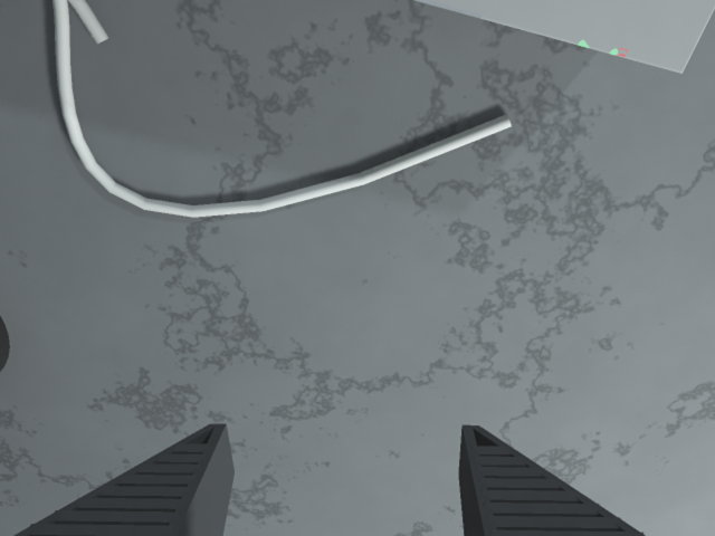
how far apart point [244, 126] and point [438, 419]
(Unit: millimeters) Answer in JSON.
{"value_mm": 205}
Say how much deeper point [315, 468] sits than point [574, 168]. (Unit: millimeters) Answer in JSON.
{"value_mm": 107}
Compared with point [158, 176], is point [348, 6] closer to the camera? Answer in JSON.
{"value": true}
Camera-to-point [244, 126] range? (Unit: millimeters) Answer in JSON.
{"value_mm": 297}
Report the depth value at point [438, 419]. (Unit: millimeters) Answer in JSON.
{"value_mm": 386}
